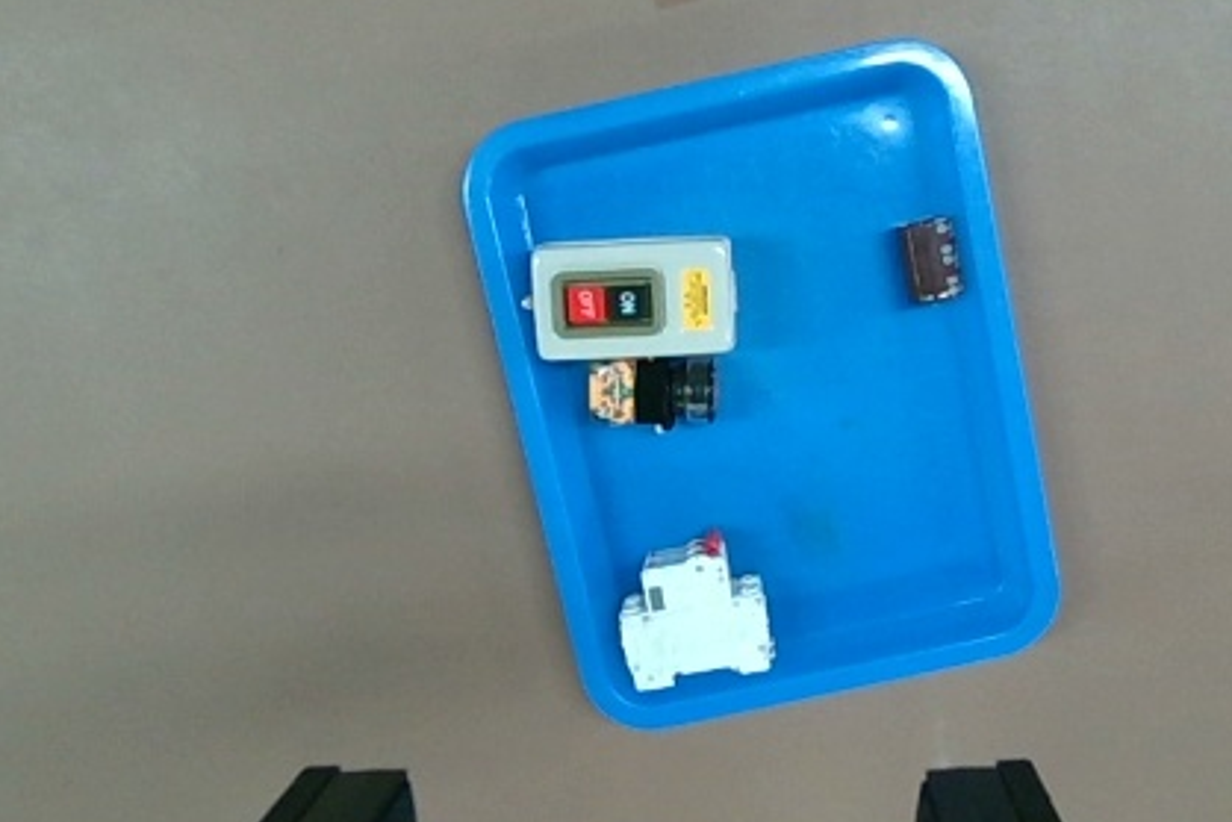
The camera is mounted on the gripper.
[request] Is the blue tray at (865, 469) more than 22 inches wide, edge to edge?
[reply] No
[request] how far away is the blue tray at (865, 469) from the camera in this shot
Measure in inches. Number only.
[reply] 25.0
